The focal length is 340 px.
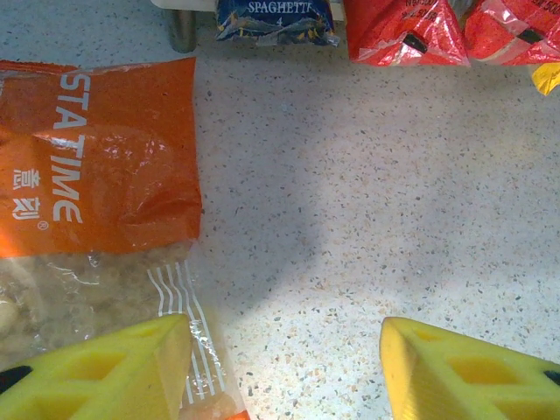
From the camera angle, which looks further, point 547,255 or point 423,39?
point 547,255

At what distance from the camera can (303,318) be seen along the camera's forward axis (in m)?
0.234

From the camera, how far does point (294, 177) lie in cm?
27.2

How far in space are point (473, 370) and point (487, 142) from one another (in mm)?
314

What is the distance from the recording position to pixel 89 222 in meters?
0.187

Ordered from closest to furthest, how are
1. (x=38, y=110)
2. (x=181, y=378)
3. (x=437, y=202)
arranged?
(x=181, y=378) → (x=38, y=110) → (x=437, y=202)

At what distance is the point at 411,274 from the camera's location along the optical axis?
26.0 cm

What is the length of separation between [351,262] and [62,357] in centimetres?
21.2

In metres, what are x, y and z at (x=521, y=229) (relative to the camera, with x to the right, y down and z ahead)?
(0.211, 0.018, 0.294)

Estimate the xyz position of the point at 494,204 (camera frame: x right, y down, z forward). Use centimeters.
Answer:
(19.0, -0.5, 29.9)

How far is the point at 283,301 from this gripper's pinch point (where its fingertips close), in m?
0.146

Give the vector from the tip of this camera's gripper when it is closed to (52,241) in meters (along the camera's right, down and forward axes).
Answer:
(-0.116, -0.018, 0.077)

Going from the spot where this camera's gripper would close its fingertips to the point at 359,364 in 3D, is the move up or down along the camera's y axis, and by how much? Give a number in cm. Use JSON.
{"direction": "down", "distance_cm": 7.1}

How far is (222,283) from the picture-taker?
0.233 m

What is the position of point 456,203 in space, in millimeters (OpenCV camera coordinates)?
(152, -5, 291)

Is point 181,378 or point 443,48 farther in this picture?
point 443,48

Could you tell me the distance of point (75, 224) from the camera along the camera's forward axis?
0.592 feet

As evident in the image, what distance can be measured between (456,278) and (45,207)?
280mm

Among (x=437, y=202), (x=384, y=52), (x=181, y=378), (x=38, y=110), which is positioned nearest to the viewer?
(x=181, y=378)

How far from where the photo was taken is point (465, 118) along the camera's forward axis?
1.077 feet

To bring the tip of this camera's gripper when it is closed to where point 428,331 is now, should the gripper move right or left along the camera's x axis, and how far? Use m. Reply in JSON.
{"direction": "right", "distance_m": 0.034}

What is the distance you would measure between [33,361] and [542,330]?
32.8 cm

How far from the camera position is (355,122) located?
0.991 ft

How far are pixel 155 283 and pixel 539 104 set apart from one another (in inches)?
16.15

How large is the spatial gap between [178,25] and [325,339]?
26.3 centimetres

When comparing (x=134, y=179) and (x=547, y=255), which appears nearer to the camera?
(x=134, y=179)

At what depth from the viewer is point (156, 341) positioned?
0.074m
